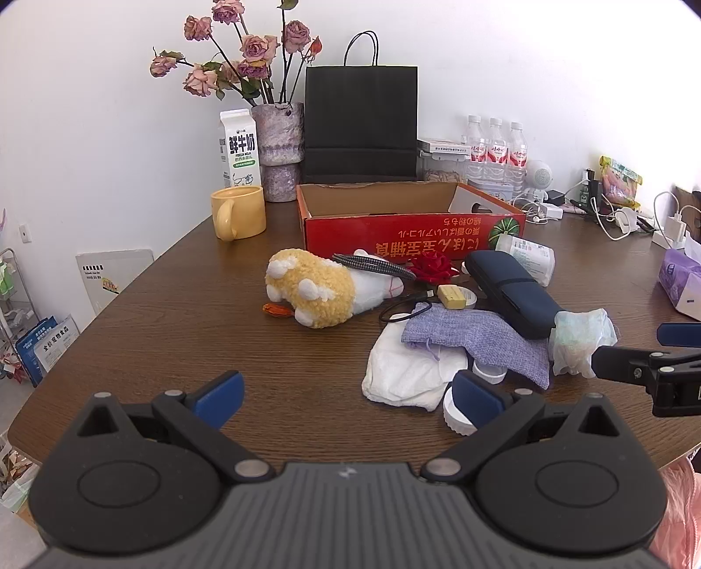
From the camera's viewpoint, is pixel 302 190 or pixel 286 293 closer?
pixel 286 293

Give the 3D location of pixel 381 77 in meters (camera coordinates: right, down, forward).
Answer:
(0.072, -0.474, 0.607)

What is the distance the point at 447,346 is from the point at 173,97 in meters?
0.948

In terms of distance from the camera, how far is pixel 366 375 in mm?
246

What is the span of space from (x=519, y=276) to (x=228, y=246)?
1.413 feet

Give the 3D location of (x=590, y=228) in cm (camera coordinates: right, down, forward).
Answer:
(60.4, -15.9, 64.3)

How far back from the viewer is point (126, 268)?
971 mm

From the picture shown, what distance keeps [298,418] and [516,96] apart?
2.991ft

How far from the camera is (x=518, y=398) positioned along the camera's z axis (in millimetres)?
85

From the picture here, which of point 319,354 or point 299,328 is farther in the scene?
point 299,328

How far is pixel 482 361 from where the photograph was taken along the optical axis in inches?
9.72

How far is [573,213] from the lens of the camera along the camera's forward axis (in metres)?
0.756

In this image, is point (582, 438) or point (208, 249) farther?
point (208, 249)

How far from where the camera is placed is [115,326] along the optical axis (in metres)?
0.310

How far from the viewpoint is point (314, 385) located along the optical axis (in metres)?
0.248

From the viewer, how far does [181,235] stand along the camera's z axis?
91.6 cm

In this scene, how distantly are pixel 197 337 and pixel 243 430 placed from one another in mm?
129
